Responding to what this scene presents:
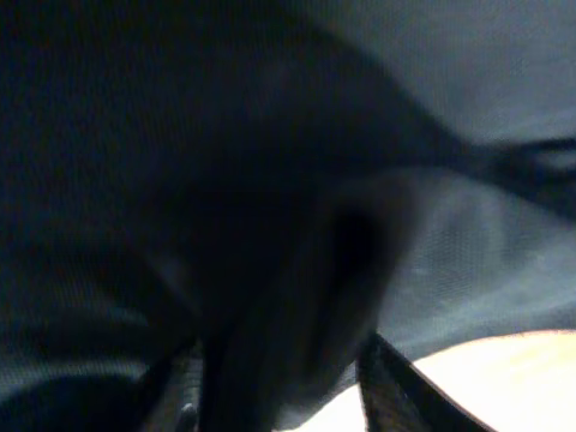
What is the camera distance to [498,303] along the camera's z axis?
0.430 feet

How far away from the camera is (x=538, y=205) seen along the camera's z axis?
12.3cm

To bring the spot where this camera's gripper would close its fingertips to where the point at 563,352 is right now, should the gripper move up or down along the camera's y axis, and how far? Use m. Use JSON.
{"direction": "down", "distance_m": 0.019}

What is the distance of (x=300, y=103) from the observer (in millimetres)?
86

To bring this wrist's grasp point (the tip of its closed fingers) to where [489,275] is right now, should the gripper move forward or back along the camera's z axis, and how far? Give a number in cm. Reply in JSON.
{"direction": "forward", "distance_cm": 2.8}

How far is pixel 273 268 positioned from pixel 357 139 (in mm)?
39

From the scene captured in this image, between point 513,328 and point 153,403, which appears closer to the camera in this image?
point 153,403

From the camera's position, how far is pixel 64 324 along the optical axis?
3.48 inches

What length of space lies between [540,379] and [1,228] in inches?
7.38

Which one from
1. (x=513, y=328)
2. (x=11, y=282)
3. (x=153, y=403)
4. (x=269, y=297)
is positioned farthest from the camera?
(x=513, y=328)

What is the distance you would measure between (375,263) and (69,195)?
0.078 metres

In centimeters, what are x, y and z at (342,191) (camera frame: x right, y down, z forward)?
(1.4, -0.6, 10.0)

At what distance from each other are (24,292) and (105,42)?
56 millimetres

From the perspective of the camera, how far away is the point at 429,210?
4.32 inches

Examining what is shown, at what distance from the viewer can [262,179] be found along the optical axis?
0.093 meters

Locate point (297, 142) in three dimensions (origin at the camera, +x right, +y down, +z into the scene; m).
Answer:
(0.002, -0.017, 0.090)

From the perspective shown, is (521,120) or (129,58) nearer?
(129,58)

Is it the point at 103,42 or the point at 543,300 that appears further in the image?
the point at 543,300

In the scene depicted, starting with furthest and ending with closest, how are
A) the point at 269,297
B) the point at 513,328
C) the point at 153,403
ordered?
the point at 513,328 → the point at 269,297 → the point at 153,403

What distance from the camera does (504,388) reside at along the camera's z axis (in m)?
0.150

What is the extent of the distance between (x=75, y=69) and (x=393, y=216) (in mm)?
81

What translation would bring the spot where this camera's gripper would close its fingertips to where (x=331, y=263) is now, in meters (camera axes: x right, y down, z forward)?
(0.014, -0.021, 0.012)

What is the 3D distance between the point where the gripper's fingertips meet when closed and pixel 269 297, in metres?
0.015

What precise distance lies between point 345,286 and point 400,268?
0.056 ft

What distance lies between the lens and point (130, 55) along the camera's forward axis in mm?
71

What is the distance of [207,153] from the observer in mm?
86

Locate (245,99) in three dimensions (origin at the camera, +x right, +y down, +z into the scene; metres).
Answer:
(-0.009, -0.025, 0.082)
